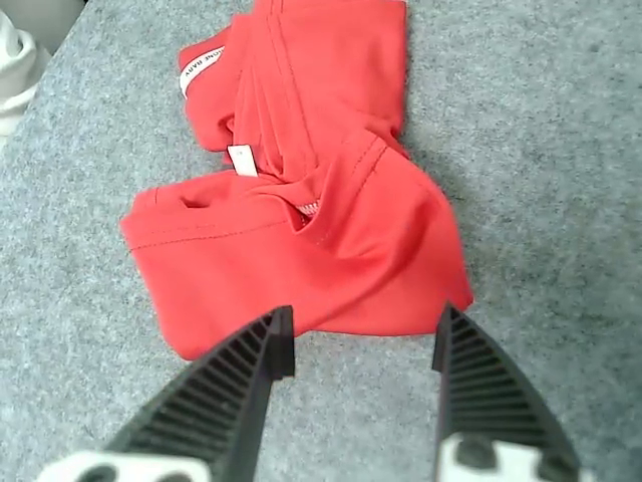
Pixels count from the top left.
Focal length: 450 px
(1) Is pixel [562, 359] more remote from the camera than pixel [99, 91]?
Solution: No
(2) is pixel [351, 213] closer than 9.4 cm to the camera
Solution: No
(3) I'd like the distance from the camera to pixel [405, 421]. (Unit: centimetres)
Solution: 22.3 cm
